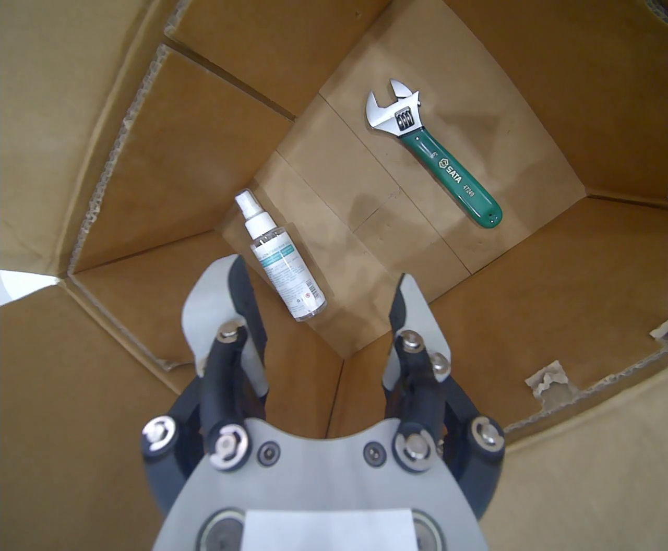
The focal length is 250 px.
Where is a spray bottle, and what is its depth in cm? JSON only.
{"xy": [278, 261], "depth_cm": 24.2}
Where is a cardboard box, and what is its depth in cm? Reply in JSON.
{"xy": [105, 129], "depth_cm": 10.4}
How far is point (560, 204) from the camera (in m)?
0.203
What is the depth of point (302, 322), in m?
0.300
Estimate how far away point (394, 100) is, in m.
0.204
